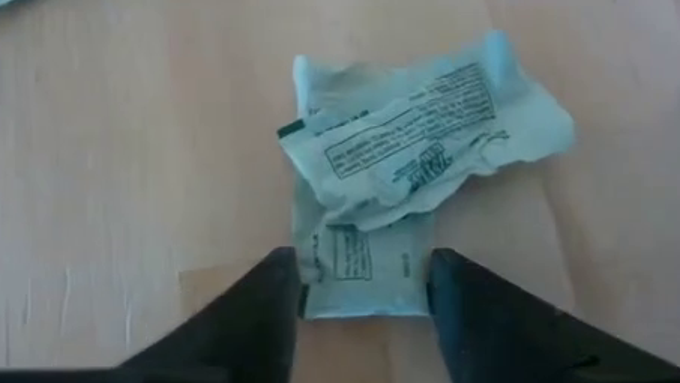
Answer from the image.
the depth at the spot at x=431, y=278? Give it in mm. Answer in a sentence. From the viewpoint of this photo, the spot at x=431, y=278 is 104 millimetres away.
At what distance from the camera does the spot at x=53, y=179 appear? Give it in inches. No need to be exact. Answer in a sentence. The z-distance from the camera to the spot at x=53, y=179 is 4 inches.
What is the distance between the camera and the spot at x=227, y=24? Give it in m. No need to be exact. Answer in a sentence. Looking through the camera, the spot at x=227, y=24 is about 0.12 metres away.
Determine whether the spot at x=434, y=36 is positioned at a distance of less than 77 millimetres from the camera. no
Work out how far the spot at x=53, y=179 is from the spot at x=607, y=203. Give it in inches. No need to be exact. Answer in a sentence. A straight line from the spot at x=53, y=179 to the spot at x=607, y=203 would be 5 inches long.
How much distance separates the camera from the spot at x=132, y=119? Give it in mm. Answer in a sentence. The distance from the camera to the spot at x=132, y=119 is 115 millimetres.
